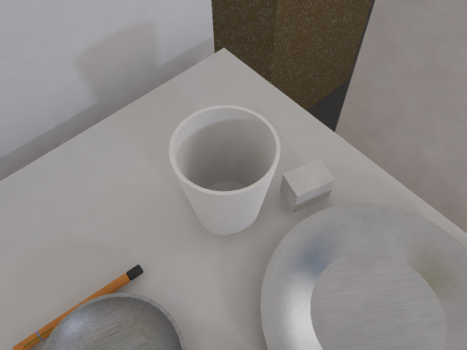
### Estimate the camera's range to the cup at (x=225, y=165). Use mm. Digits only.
376

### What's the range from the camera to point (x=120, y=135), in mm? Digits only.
429

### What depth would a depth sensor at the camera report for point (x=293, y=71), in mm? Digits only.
1383

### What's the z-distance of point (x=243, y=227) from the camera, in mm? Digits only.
358

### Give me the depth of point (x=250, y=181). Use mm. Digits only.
378

